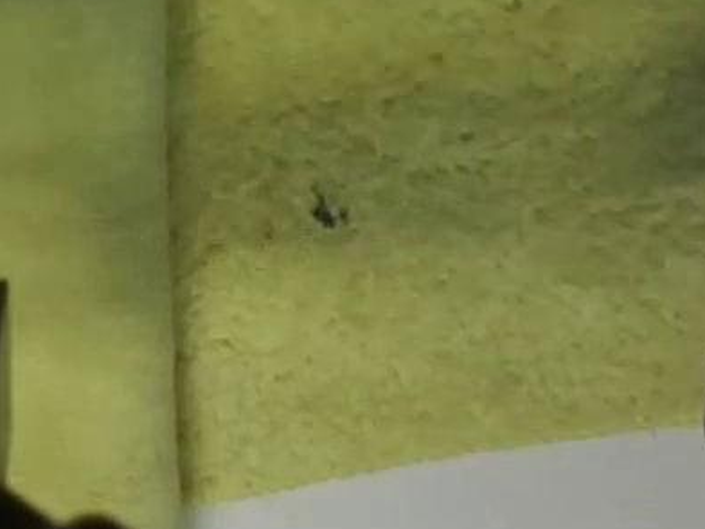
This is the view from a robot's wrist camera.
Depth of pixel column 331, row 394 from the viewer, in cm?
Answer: Approx. 22.1cm.
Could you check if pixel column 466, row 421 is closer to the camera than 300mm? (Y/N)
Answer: Y.
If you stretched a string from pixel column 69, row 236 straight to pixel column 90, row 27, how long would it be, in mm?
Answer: Approx. 36mm.
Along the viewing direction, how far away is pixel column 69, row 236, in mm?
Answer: Approx. 192mm.
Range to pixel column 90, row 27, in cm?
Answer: Approx. 17.0cm.
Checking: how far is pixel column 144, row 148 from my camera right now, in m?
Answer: Approx. 0.185m.
